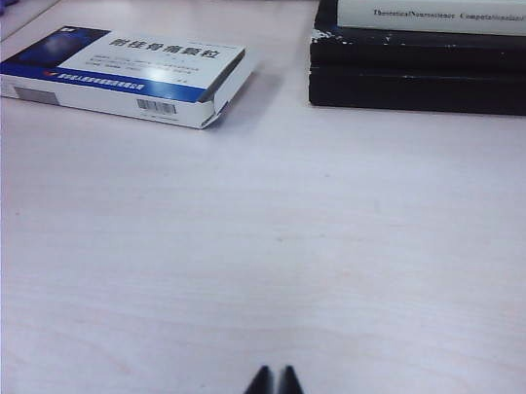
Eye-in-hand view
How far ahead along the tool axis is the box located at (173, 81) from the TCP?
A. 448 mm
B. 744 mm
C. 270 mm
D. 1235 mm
C. 270 mm
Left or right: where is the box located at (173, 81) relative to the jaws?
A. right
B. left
B. left
